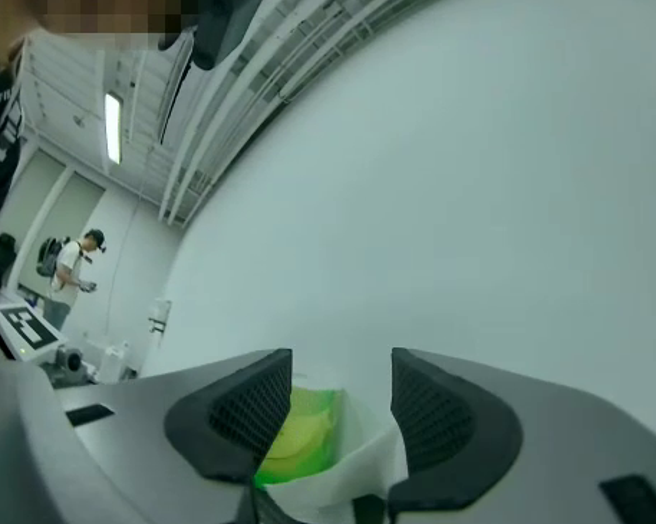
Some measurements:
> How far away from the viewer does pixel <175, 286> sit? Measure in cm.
About 160.7 cm from the camera.
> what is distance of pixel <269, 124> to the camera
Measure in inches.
Roughly 56.7 in.
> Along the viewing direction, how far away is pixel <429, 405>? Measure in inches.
Pixel <429, 405> sits about 2.9 in away.
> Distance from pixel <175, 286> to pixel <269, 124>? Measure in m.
They're about 1.499 m apart.
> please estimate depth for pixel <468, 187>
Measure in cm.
I'd estimate 19.0 cm.
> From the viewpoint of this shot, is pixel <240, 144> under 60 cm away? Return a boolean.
False
